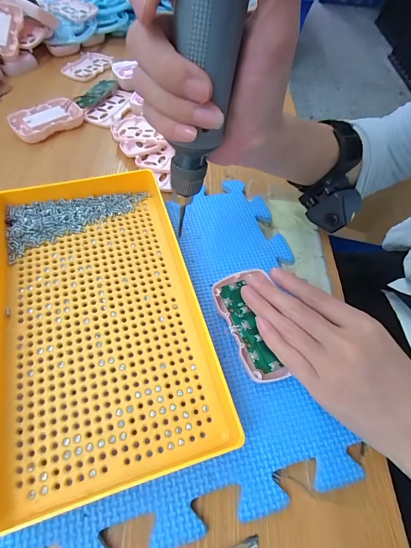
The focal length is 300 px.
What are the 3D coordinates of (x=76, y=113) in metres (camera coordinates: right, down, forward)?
(-0.177, -0.221, 0.380)

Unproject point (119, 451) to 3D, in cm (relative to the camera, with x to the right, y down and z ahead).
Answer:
(-5.5, 11.1, 19.3)

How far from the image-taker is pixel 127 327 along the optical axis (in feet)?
0.757

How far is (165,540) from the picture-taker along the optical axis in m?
0.185

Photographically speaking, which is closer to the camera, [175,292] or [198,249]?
[175,292]

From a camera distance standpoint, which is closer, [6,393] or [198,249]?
[6,393]

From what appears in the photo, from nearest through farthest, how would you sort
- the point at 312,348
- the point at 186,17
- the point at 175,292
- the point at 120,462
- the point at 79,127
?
1. the point at 186,17
2. the point at 120,462
3. the point at 312,348
4. the point at 175,292
5. the point at 79,127

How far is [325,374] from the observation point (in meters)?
0.208

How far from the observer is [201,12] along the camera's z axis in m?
0.116

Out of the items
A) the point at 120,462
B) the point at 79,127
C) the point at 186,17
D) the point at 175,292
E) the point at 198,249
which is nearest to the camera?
the point at 186,17

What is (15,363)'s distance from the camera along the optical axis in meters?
0.211

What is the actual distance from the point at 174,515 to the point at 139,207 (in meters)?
0.245

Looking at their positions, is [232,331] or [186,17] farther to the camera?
[232,331]

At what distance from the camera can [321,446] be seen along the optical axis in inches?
8.61

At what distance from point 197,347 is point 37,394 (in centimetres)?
11.5

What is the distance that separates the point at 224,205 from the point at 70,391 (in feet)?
0.749

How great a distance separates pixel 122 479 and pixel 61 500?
35 millimetres

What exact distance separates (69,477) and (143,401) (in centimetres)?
5.9

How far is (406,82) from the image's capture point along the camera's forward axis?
7.002ft

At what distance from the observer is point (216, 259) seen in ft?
0.943

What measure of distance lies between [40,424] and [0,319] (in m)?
0.087

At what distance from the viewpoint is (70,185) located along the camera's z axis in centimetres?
26.9

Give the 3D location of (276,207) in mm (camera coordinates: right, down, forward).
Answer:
(82, -79, 345)
